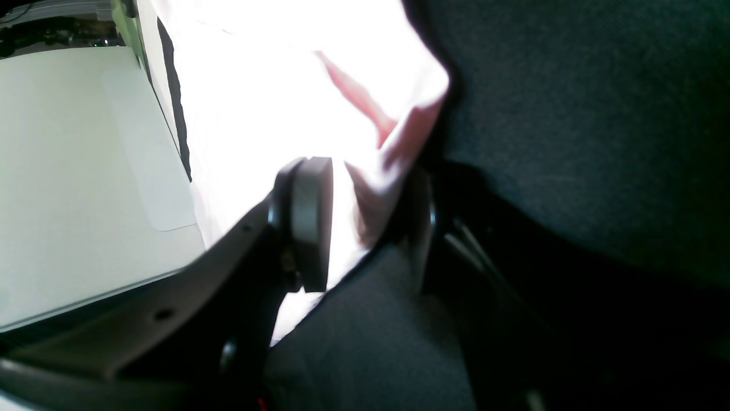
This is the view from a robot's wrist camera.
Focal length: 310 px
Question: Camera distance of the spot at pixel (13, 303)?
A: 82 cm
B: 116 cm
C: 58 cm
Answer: C

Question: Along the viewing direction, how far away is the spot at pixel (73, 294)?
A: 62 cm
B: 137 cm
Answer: A

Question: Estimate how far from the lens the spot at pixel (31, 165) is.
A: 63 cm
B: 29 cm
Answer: A

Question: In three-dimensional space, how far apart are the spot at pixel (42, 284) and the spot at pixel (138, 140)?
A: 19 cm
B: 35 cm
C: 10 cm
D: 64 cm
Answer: B

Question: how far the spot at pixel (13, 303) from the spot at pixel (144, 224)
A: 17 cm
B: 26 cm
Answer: B

